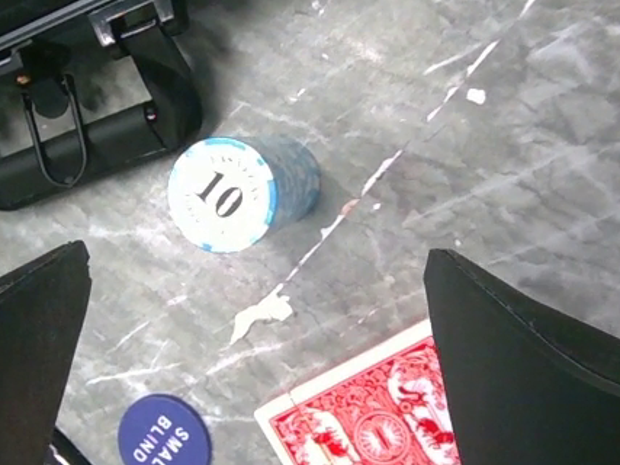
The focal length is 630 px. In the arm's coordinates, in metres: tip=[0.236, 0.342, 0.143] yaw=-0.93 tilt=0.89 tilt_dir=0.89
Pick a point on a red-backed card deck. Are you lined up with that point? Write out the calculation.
Red-backed card deck: pixel (359, 426)
Where the gripper would land if it went straight down: (356, 218)
Offset right in the picture ≈ 0.004 m
Offset up in the picture ≈ -0.084 m
Picture right, in the arm's axes = (cos(yaw), sin(yaw)) = (cos(-0.93), sin(-0.93)) = (0.598, -0.802)
Picture up, in the arm's axes = (-sin(yaw), cos(yaw)) = (0.802, 0.598)
Move = offset right × picture right + offset up × picture up = 0.004 × (0.598, -0.802) + (-0.084) × (0.802, 0.598) = (-0.065, -0.053) m
Target = tip + move = (0.236, 0.342) + (-0.065, -0.053) = (0.171, 0.289) m
Length of the move = √((-0.065)² + (-0.053)²) = 0.084 m
Lined up (within 0.02 m)? 0.084 ≥ 0.02, so no
